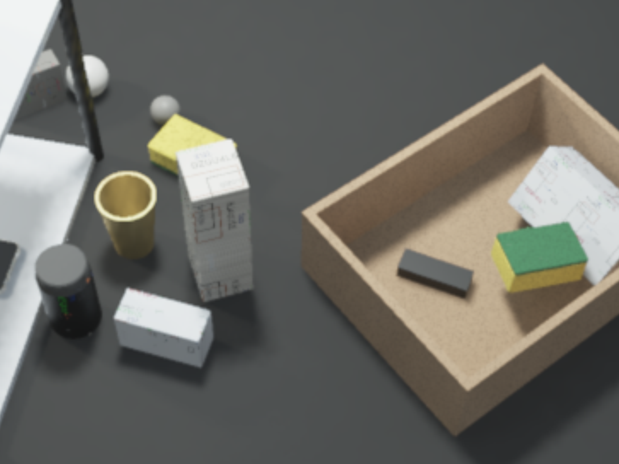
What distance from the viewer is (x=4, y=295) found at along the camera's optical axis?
1494 millimetres

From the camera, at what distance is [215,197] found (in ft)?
4.393

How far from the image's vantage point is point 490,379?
1340 mm

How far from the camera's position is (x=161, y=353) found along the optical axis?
4.794ft

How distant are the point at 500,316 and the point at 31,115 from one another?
2.290 feet

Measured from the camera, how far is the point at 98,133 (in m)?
1.591

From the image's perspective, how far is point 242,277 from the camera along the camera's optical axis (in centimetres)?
149.2

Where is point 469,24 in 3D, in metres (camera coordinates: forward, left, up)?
(1.789, -0.239, 0.308)

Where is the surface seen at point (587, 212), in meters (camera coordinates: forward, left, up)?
(1.485, -0.346, 0.024)

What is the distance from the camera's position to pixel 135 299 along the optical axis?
143.6cm

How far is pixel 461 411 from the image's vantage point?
1358 millimetres
